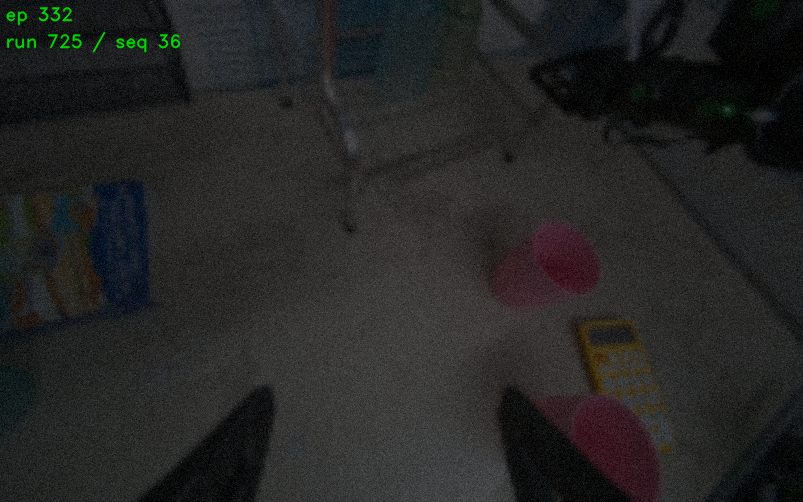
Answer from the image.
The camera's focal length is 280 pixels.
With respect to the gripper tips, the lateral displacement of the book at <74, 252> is 30.8 cm to the left.
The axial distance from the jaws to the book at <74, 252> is 18.8 cm.
